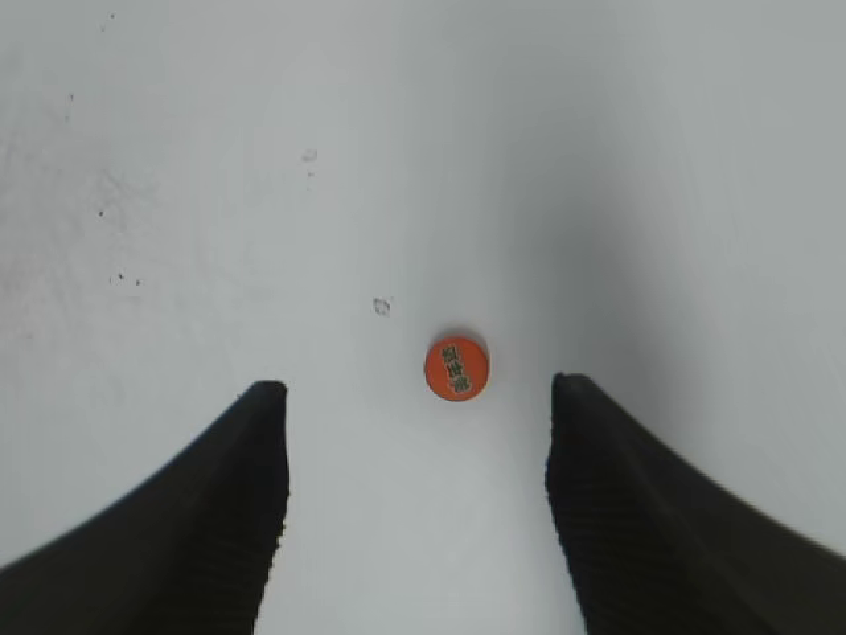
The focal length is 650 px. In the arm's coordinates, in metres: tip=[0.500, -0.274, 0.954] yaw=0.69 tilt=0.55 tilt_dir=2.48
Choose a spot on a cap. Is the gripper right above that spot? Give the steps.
Cap: pixel (456, 367)
Spot straight below the gripper: (461, 392)
Error right in the image: about -0.002 m
Error up in the image: about 0.011 m
Image right, in the arm's axes = (cos(yaw), sin(yaw)) = (cos(0.69), sin(0.69)) = (0.771, 0.637)
Image up, in the arm's axes = (-sin(yaw), cos(yaw)) = (-0.637, 0.771)
Move = error right * image right + error up * image up = -0.002 * (0.771, 0.637) + 0.011 * (-0.637, 0.771) = (-0.009, 0.007) m
Target = tip + move = (0.500, -0.274) + (-0.009, 0.007) = (0.491, -0.267) m
Distance to move = sqrt((-0.009)^2 + 0.007^2) = 0.011 m
Lined up (within 0.02 m)? 0.011 < 0.02, so yes
